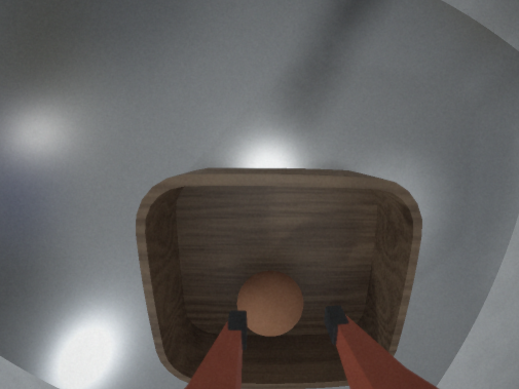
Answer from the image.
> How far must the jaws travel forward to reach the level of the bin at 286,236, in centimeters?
7.1 cm
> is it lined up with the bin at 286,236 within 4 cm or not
yep
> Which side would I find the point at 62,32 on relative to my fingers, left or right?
left
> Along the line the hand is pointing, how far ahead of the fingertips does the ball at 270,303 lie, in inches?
1.3 in
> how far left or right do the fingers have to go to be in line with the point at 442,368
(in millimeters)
right 161 mm
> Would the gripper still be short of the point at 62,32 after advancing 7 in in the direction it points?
nope
